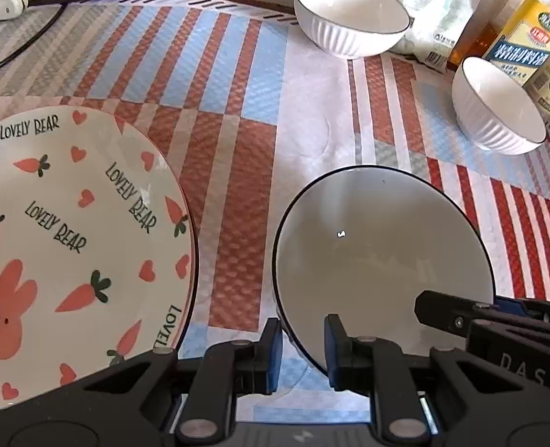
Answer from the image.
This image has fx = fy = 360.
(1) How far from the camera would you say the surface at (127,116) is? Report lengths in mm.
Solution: 258 mm
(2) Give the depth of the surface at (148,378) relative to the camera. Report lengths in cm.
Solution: 7.7 cm
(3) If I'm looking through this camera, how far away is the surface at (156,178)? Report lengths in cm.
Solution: 19.3 cm
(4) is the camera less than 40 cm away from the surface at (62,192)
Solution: yes
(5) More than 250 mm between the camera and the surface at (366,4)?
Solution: yes
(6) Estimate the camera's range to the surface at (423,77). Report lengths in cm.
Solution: 36.6 cm
